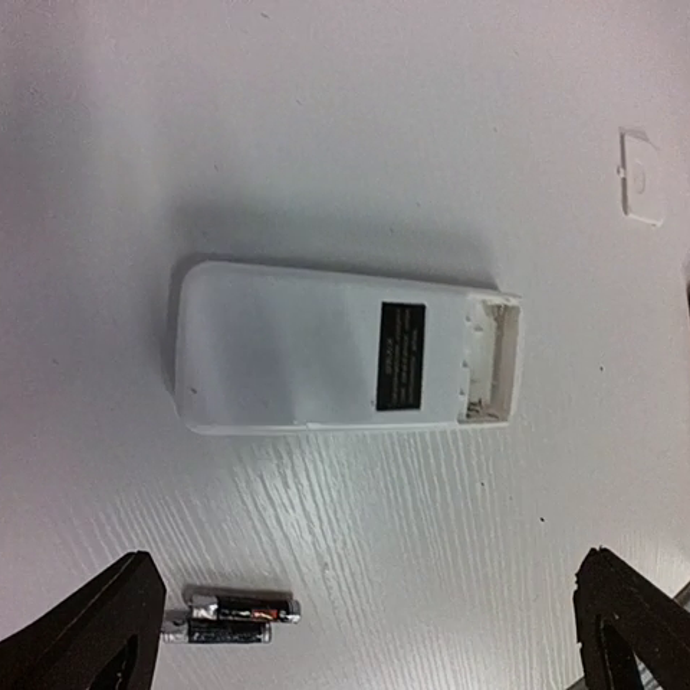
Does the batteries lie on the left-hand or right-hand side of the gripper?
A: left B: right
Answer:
A
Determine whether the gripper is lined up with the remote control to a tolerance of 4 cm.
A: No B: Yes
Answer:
B
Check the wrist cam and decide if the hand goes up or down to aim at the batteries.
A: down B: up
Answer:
A
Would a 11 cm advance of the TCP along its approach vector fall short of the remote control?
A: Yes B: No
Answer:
B
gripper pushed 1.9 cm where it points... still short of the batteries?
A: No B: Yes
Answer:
B
